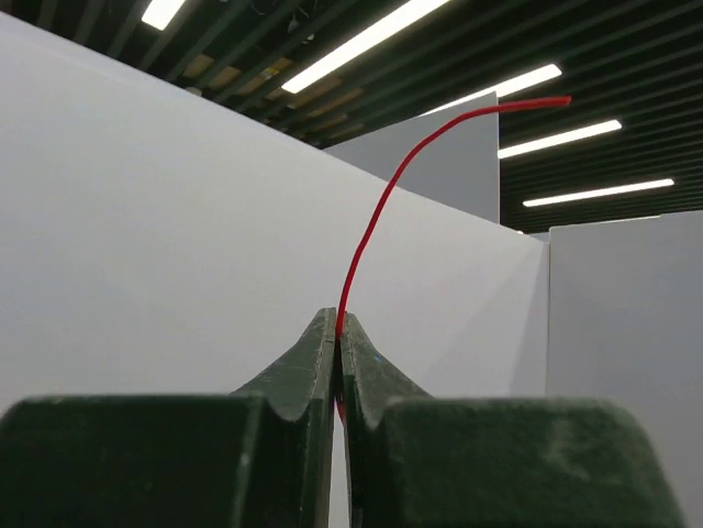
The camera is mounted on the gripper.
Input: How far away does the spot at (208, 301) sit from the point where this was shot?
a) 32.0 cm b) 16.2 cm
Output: a) 32.0 cm
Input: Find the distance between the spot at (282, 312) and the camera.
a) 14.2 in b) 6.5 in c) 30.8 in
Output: a) 14.2 in
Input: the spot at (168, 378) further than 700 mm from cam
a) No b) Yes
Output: a) No
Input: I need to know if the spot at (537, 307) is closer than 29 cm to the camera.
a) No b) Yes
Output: a) No
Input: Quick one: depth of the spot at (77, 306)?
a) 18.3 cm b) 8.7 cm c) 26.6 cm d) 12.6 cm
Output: c) 26.6 cm
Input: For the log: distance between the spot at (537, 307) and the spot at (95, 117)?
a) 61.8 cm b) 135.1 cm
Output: a) 61.8 cm
